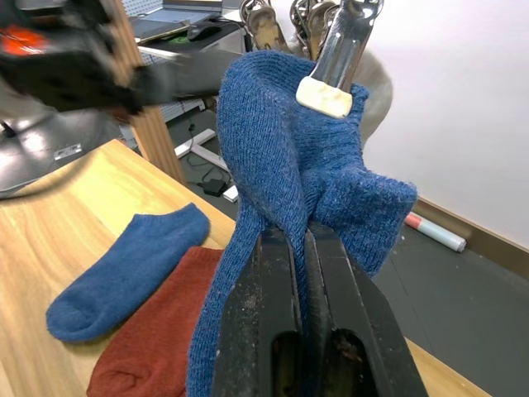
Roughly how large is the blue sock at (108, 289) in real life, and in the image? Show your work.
Physical size ≈ 17.8 cm
Edges: (60, 339), (192, 204)
Apparent size = sqrt((192 - 60)^2 + (339 - 204)^2) = 189 px
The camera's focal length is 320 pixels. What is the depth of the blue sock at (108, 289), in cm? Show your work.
Depth = focal length * physical size / apparent size = 320 * 17.8 / 189 = 30.1 cm
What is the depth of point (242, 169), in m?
0.11
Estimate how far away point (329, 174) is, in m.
0.11
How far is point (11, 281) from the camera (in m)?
0.33
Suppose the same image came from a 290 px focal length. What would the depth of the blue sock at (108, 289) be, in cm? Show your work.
Depth = focal length * physical size / apparent size = 290 * 17.8 / 189 = 27.3 cm
